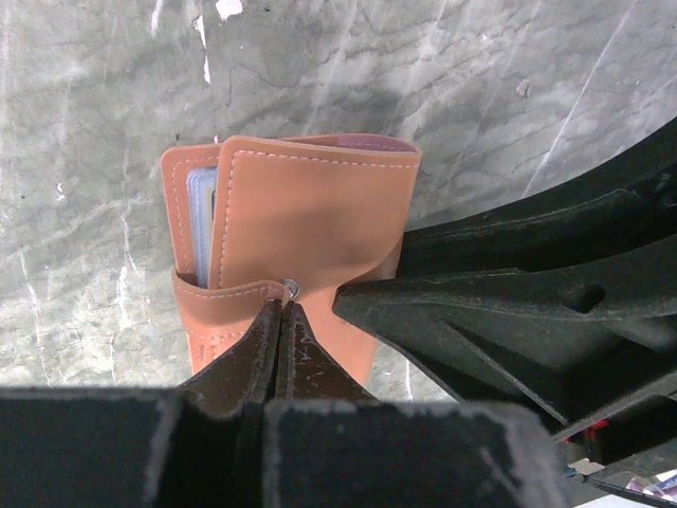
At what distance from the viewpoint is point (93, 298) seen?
0.510ft

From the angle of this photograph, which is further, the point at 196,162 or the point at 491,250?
the point at 491,250

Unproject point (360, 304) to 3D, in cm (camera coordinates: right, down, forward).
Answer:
(0.7, 1.7, 15.6)

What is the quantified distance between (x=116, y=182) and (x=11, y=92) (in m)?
0.036

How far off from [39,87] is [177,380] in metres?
0.121

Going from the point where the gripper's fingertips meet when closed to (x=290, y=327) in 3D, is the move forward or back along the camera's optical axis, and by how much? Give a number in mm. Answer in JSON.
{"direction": "back", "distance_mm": 33}

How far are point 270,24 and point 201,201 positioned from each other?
0.056m

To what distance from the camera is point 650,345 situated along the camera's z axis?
114mm

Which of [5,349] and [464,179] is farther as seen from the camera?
[464,179]

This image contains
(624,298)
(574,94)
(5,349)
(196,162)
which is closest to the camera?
(624,298)

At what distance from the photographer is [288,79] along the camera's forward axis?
0.143 meters

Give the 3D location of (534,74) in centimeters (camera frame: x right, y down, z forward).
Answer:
(7.3, -6.7, 17.5)

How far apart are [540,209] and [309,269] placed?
0.076 meters

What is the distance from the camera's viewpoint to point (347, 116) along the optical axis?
0.156m

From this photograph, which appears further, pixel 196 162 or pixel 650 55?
pixel 650 55

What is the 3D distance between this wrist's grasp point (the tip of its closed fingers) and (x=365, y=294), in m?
0.027

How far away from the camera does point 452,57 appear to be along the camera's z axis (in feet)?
0.523

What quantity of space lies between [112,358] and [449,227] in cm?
13.6

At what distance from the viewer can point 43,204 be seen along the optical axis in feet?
0.440

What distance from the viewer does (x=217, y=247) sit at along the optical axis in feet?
0.440

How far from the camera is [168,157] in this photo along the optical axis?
130 mm

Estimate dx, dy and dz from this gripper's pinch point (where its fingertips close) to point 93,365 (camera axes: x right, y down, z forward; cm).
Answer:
(-7.7, 2.5, 2.1)

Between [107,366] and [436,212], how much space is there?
0.476ft

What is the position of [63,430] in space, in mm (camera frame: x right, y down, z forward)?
(-19, 12, 30)

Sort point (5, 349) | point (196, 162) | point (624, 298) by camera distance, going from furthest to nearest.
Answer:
1. point (5, 349)
2. point (196, 162)
3. point (624, 298)

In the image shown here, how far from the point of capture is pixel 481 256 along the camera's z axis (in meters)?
0.164

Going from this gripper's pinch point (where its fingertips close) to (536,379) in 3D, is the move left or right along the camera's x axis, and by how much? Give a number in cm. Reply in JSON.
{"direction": "right", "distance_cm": 7.5}
